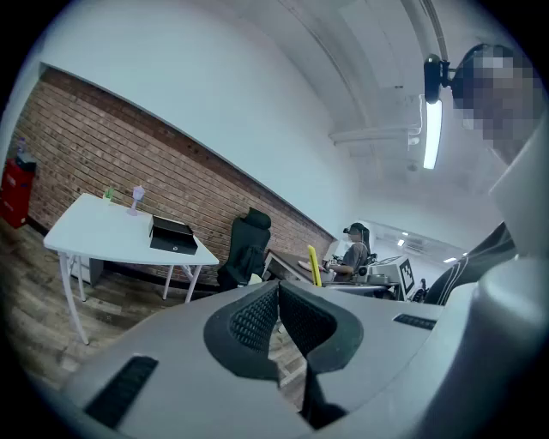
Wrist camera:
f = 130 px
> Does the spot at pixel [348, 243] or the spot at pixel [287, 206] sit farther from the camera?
The spot at pixel [348, 243]
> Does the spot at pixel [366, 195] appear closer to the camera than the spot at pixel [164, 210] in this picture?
No
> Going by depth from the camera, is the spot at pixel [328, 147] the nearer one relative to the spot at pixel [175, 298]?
No
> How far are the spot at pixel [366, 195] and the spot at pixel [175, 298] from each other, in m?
Approx. 4.0 m
